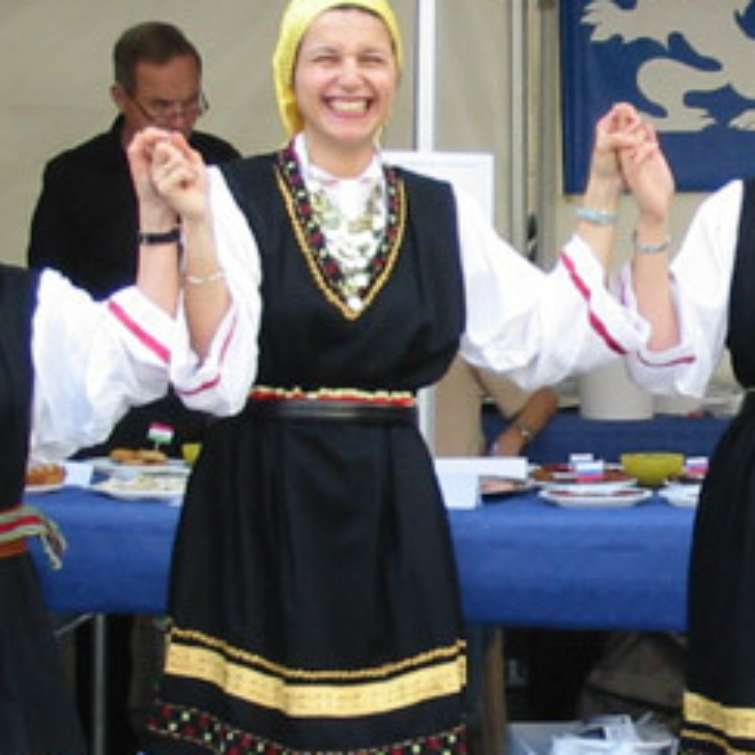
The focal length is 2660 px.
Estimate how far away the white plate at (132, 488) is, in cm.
540.6
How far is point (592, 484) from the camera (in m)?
5.621
